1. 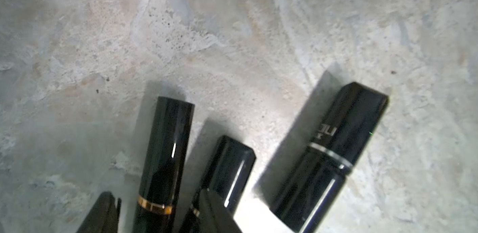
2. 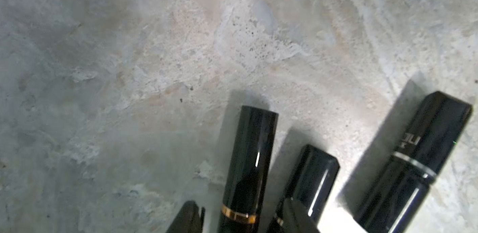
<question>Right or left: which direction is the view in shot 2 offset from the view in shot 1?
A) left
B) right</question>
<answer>A</answer>
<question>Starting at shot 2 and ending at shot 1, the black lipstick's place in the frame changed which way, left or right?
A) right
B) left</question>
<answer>B</answer>
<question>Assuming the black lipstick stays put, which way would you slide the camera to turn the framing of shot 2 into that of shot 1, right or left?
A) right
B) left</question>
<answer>A</answer>
